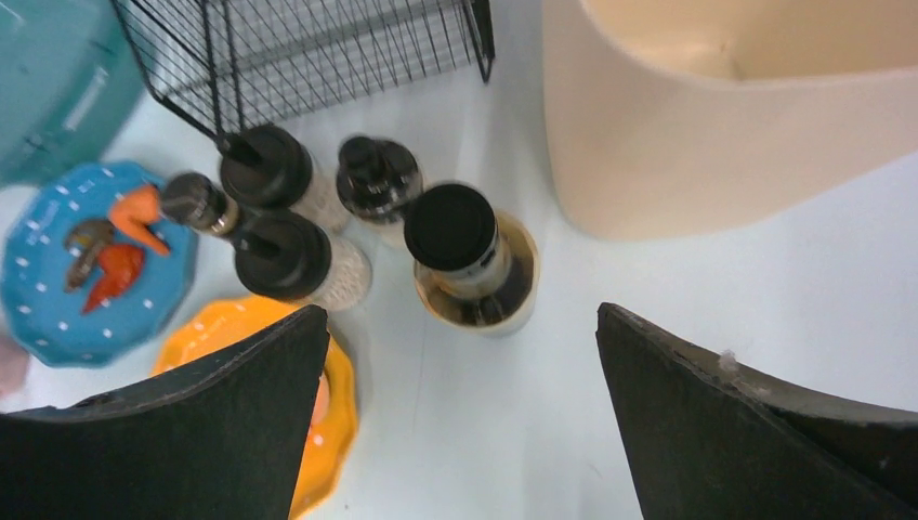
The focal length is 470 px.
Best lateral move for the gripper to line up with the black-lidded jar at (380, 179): left.
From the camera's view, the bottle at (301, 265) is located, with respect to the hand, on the left.
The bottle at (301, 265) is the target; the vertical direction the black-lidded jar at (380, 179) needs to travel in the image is down.
